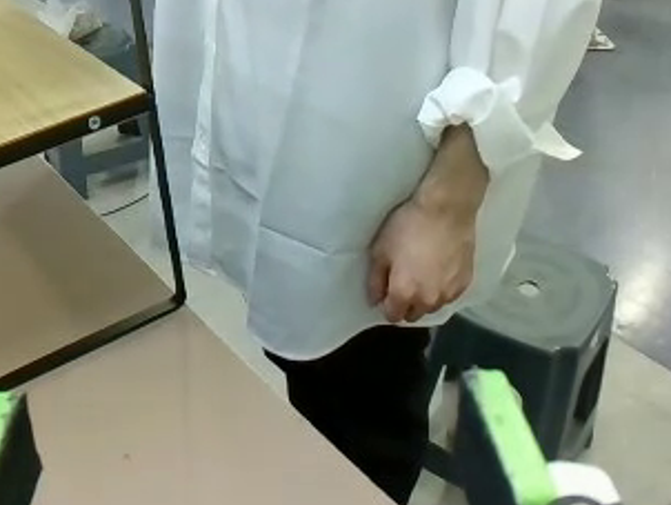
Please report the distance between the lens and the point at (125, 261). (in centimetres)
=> Roughly 57.8 centimetres from the viewpoint.
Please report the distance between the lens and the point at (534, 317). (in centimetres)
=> Roughly 116.8 centimetres from the viewpoint.
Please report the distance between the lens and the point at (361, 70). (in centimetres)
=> Roughly 59.9 centimetres from the viewpoint.
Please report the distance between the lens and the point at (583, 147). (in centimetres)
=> Roughly 235.2 centimetres from the viewpoint.
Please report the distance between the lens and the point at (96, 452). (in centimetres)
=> Roughly 43.5 centimetres from the viewpoint.
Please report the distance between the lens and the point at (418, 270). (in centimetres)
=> Roughly 62.4 centimetres from the viewpoint.
